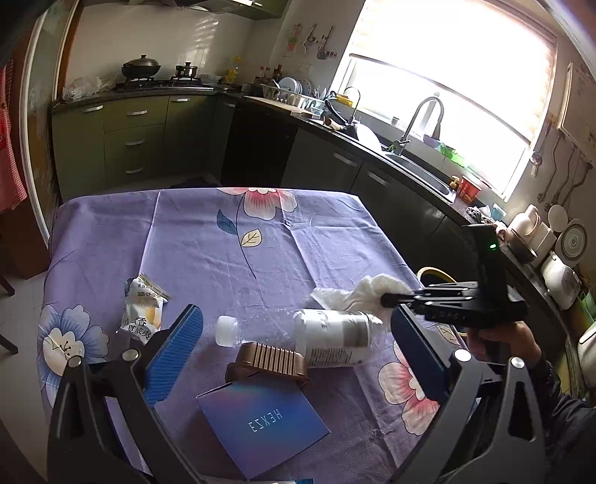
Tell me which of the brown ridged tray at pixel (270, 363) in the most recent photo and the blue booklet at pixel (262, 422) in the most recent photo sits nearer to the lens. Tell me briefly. Should be the blue booklet.
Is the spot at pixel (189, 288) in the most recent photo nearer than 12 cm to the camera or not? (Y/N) N.
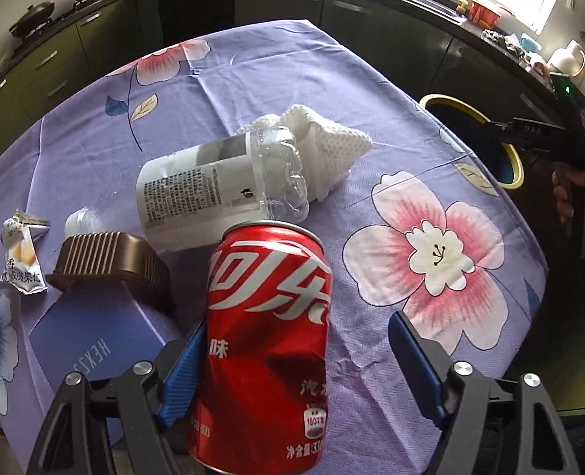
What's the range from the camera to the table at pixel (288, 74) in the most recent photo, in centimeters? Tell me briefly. The camera is 29 cm from the table at pixel (288, 74) in the most recent photo.
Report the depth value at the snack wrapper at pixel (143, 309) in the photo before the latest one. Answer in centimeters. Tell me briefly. 18 cm.
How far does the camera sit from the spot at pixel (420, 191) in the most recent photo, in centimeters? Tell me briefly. Around 22 cm.
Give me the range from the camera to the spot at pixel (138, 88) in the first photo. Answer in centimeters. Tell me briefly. The camera is 102 cm from the spot at pixel (138, 88) in the first photo.
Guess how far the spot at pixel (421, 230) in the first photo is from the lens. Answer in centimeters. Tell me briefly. Maybe 81 cm.
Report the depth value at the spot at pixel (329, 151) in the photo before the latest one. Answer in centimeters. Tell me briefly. Estimated at 99 cm.
